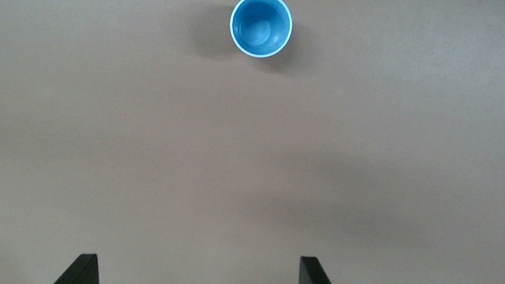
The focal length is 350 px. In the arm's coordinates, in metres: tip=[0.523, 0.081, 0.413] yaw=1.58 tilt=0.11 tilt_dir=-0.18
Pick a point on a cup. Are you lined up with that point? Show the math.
Cup: pixel (261, 25)
Going straight down, the gripper lands at: (220, 118)
Error right in the image ≈ 0.066 m
Error up in the image ≈ 0.145 m
Image right, in the arm's axes = (cos(yaw), sin(yaw)) = (cos(1.58), sin(1.58)) = (-0.009, 1.000)
Image up, in the arm's axes = (-sin(yaw), cos(yaw)) = (-1.000, -0.009)
Move = error right × image right + error up × image up = 0.066 × (-0.009, 1.000) + 0.145 × (-1.000, -0.009) = (-0.146, 0.065) m
Goal = tip + move = (0.523, 0.081) + (-0.146, 0.065) = (0.377, 0.146) m
Length of the move = √((-0.146)² + 0.065²) = 0.160 m
Lined up (within 0.02 m)? 0.160 ≥ 0.02, so no
